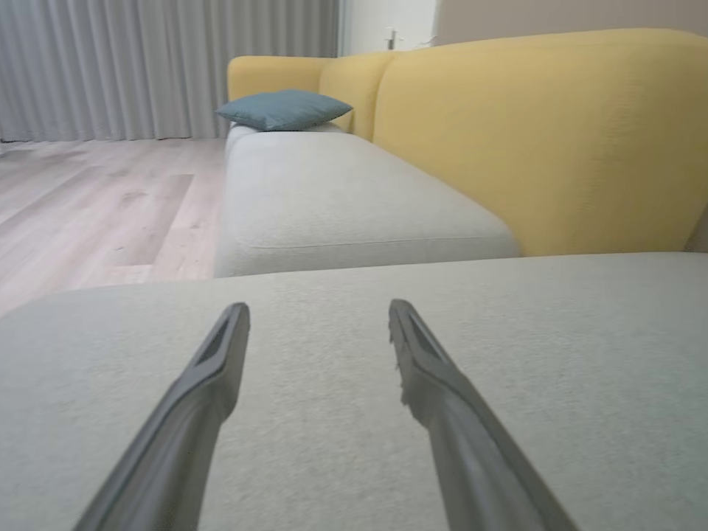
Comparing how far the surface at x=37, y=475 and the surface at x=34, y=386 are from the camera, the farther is the surface at x=34, y=386.
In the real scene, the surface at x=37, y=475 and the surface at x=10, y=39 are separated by 407.8 cm, point to point.
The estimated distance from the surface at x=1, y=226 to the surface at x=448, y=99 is 176.2 cm.
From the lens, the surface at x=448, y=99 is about 101.3 cm away.
